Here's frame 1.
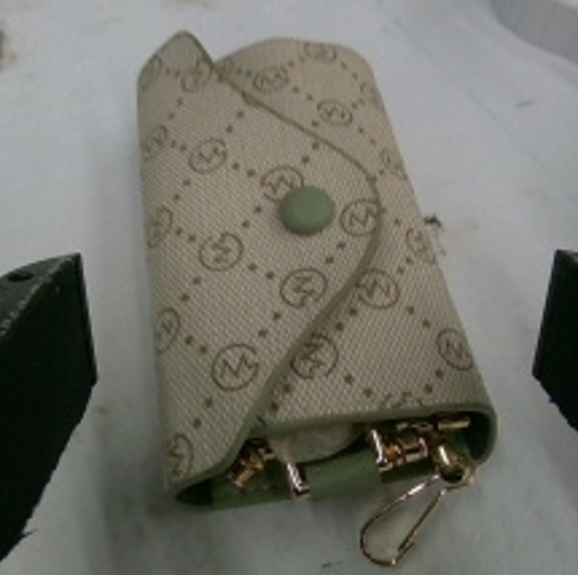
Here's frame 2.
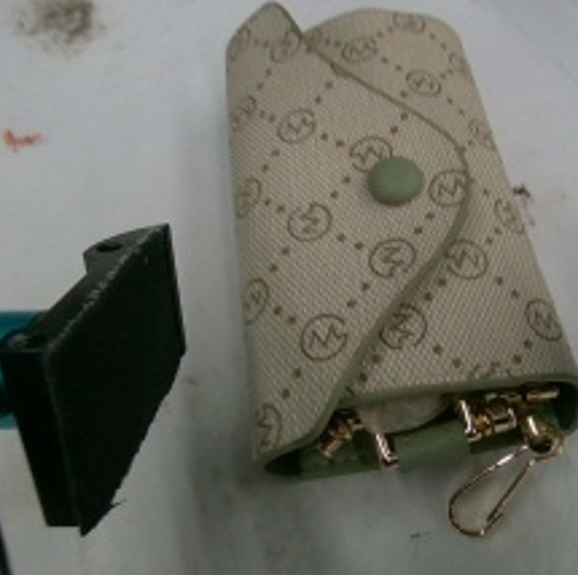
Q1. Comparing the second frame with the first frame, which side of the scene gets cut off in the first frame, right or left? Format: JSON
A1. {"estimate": "left"}

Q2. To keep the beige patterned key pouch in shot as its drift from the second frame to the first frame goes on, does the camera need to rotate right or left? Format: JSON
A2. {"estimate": "left"}

